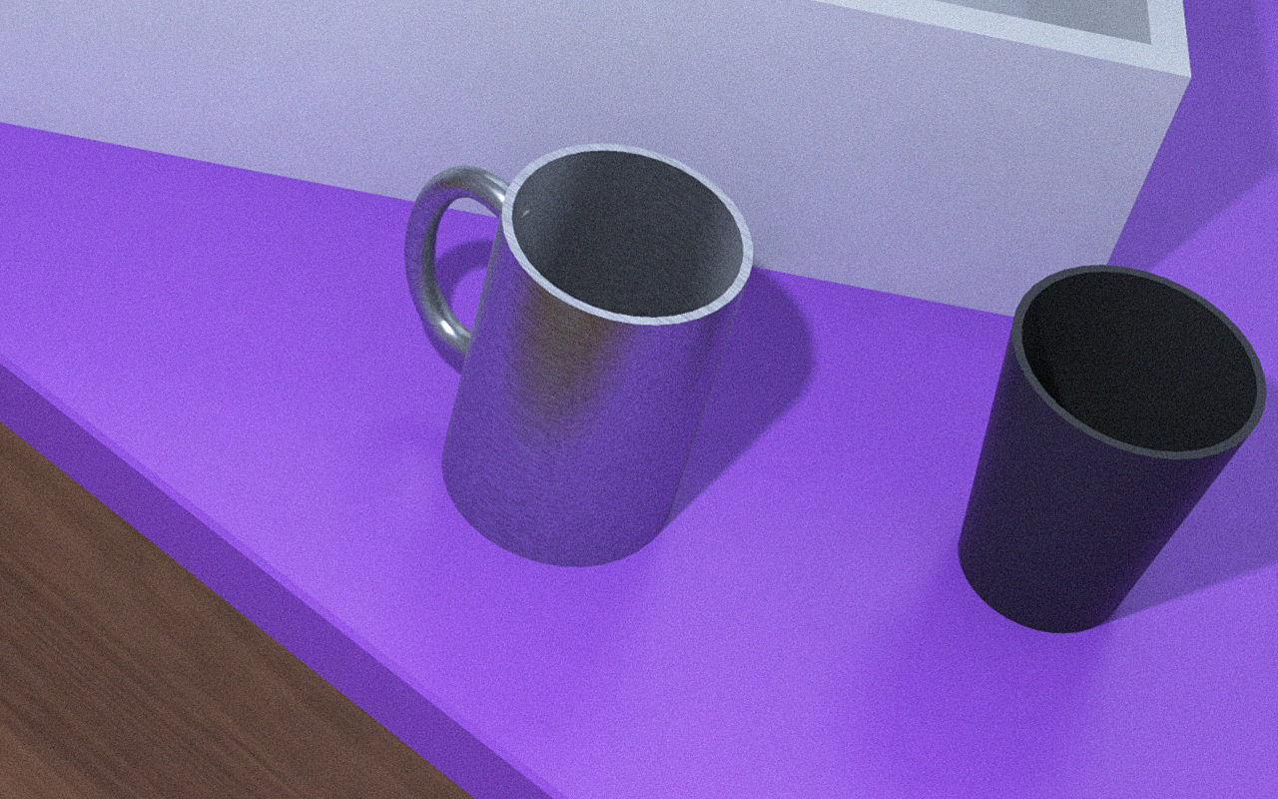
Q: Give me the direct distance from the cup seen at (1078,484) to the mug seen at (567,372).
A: about 6.3 inches
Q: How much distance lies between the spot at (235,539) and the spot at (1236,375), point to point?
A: about 12.4 inches
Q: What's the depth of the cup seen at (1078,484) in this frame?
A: about 35.6 inches
